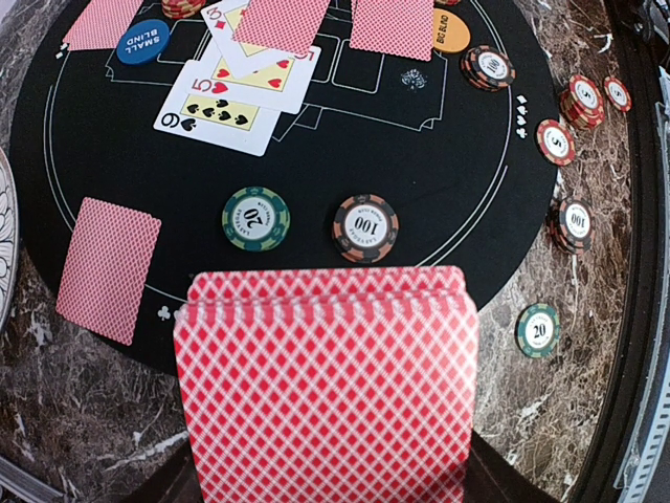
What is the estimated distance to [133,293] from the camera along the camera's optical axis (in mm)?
216

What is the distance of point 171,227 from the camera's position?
22.2cm

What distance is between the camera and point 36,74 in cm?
23.2

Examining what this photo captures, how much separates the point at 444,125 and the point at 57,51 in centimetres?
35.2

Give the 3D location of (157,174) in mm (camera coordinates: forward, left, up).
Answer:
(226, 116, 54)

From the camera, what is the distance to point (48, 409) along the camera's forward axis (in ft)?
0.671

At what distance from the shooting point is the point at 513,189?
0.235m

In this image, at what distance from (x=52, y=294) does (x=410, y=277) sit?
26.4 centimetres

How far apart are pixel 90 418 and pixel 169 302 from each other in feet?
0.381

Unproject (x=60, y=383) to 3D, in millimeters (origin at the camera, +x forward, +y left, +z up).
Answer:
(208, 201, -98)

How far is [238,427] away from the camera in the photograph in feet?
0.221

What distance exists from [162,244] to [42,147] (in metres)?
0.152

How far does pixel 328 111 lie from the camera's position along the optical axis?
235mm

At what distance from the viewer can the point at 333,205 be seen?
22.8 centimetres
